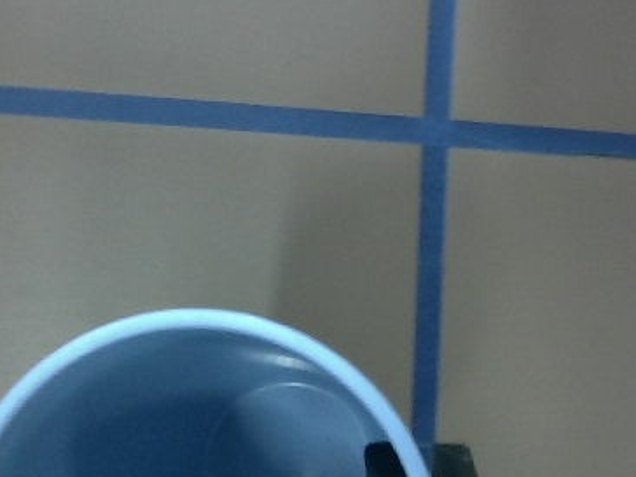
As far as I can tell, the spot at pixel (359, 327) is 30.2 centimetres from the camera.
The spot at pixel (137, 334) appears at a camera distance of 14.9 centimetres.
Along the camera's viewing axis, the spot at pixel (598, 191) is 30.2 centimetres out.
